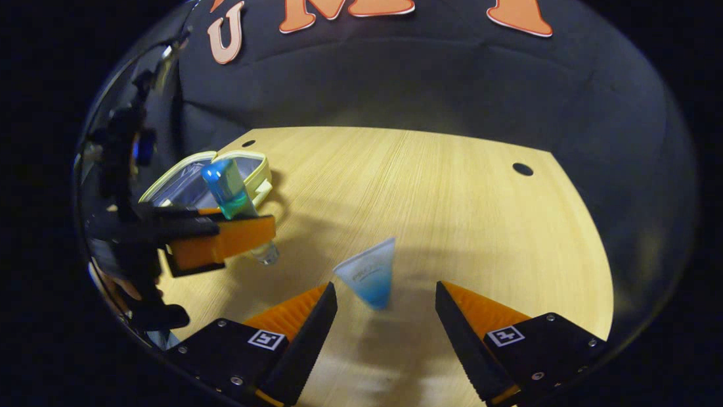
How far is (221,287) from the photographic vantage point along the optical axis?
256 millimetres

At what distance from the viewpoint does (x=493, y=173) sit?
368 mm

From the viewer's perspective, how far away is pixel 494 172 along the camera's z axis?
1.217 feet

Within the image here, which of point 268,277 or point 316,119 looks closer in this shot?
point 268,277

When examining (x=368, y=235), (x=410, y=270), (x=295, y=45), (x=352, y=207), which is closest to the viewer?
(x=410, y=270)

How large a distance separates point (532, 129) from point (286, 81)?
726mm

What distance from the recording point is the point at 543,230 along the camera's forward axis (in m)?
0.246

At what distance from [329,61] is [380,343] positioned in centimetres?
65.4

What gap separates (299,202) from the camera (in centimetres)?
38.1

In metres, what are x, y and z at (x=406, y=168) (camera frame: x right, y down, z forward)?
(0.092, -0.081, 0.417)

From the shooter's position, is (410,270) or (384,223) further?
(384,223)

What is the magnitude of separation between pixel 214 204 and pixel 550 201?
2.370ft

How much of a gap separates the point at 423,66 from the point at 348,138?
0.973ft

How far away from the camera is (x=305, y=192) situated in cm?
40.1

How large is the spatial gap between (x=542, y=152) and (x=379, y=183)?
0.482 metres

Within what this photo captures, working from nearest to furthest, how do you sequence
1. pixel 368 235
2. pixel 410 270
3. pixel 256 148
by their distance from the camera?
pixel 410 270 → pixel 368 235 → pixel 256 148

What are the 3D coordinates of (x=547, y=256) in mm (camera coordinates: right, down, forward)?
(272, 95, 212)

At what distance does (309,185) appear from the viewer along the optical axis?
1.365 ft

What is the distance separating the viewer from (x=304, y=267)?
276 millimetres

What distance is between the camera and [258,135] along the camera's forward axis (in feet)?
2.335

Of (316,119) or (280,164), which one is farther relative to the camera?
(316,119)

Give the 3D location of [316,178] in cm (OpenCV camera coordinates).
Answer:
(-9.6, -5.9, 43.3)

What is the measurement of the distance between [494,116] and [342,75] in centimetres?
41.6
